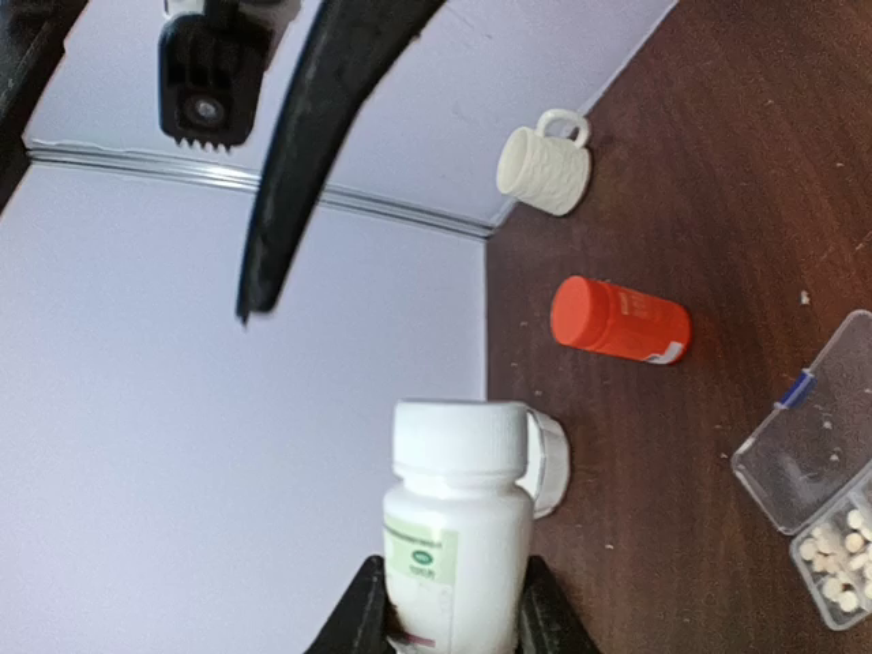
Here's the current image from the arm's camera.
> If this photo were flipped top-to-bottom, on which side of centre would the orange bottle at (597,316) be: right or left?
right
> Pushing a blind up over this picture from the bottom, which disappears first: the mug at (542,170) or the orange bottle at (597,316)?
the orange bottle
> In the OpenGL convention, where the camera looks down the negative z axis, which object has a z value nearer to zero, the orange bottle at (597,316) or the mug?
the orange bottle
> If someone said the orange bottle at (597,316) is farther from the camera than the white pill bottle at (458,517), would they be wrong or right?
right
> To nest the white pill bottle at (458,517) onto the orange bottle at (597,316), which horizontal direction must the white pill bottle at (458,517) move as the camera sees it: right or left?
right
